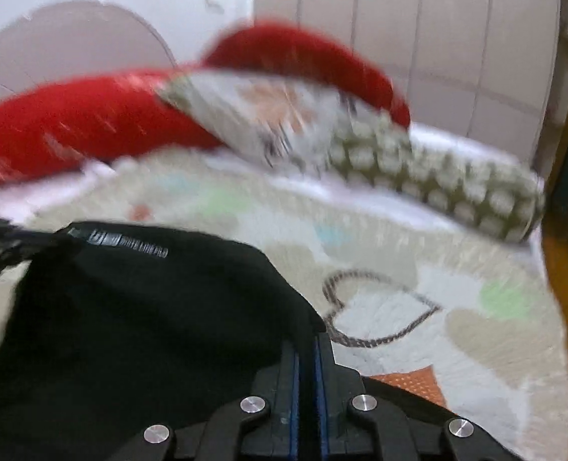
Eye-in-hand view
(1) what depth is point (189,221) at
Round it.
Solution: 45 cm
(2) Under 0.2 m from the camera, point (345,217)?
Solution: no
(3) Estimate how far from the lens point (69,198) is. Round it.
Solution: 51 cm
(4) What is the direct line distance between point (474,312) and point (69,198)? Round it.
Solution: 70 cm
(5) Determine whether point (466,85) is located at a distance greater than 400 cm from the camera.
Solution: no
